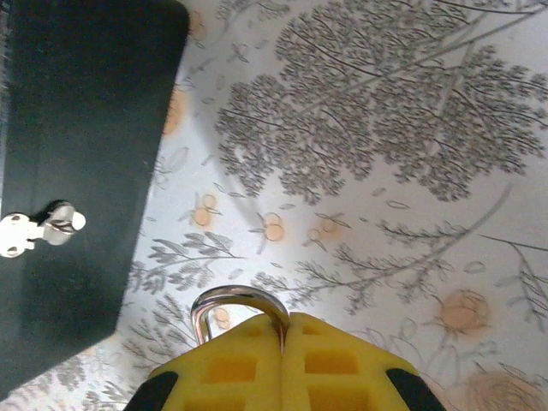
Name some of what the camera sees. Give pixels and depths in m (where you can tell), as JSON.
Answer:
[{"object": "padlock", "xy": [240, 291]}, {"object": "floral counter", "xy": [411, 154], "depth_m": 0.139}, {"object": "painted box", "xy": [77, 171], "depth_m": 0.158}]

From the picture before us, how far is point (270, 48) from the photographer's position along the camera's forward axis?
0.161 meters

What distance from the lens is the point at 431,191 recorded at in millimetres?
138

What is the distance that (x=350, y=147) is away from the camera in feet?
0.493

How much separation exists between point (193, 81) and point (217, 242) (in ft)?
0.300

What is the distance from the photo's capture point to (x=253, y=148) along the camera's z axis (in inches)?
6.85

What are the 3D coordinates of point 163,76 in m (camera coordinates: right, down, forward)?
(-0.061, -0.070, 0.181)

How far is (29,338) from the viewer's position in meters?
0.177

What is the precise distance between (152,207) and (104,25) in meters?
0.108

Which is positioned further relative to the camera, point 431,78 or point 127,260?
point 127,260

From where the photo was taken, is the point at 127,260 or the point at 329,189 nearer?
the point at 329,189

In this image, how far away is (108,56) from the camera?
147 millimetres

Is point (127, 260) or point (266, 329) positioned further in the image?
point (127, 260)

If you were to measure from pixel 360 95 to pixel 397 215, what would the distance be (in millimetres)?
55

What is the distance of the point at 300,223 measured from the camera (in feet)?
0.551

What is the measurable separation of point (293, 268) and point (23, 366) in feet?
0.520

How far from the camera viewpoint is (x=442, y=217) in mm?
137

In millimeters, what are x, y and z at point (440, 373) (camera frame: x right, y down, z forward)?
(73, 75, 147)
